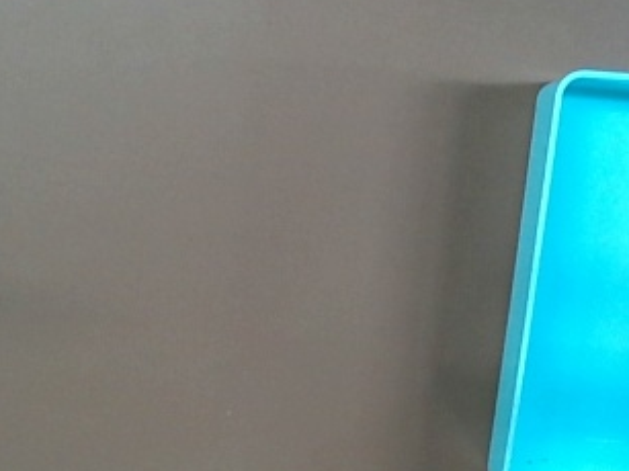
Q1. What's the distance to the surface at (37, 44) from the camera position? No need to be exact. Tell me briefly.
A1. 56 cm.

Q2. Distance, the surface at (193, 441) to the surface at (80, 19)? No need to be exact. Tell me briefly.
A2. Around 32 cm.

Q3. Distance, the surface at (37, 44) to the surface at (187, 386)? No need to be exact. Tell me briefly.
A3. Roughly 27 cm.

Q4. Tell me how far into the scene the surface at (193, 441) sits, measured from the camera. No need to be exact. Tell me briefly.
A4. Close to 62 cm.

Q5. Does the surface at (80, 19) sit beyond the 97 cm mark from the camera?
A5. no

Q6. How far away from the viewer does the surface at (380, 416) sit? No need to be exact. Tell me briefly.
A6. The depth is 60 cm.

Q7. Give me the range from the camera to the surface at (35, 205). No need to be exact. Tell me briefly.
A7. It's about 59 cm away.

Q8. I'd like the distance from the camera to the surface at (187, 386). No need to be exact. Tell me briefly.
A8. Depth: 61 cm.

